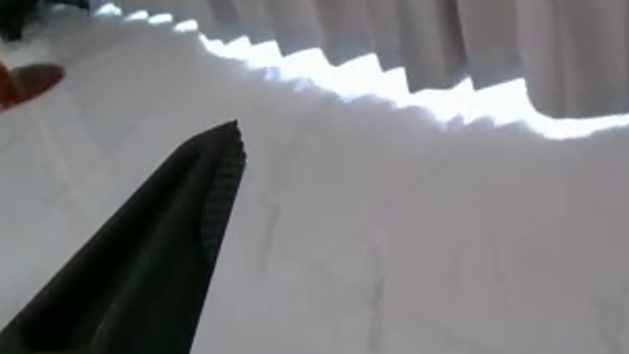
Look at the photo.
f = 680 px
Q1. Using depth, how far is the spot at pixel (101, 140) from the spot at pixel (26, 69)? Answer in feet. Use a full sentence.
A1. The segment joining the spot at pixel (101, 140) and the spot at pixel (26, 69) has a length of 2.7 ft.

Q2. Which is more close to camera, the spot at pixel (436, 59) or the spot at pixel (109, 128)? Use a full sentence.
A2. Between the spot at pixel (436, 59) and the spot at pixel (109, 128), the one that comes first in depth is the spot at pixel (436, 59).

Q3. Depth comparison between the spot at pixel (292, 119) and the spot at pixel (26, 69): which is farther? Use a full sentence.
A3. Between the spot at pixel (26, 69) and the spot at pixel (292, 119), the one that lies farther from the camera is the spot at pixel (26, 69).

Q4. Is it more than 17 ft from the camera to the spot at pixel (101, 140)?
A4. no

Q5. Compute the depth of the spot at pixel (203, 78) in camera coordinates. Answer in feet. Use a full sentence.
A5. The camera is separated from the spot at pixel (203, 78) by 7.1 ft.

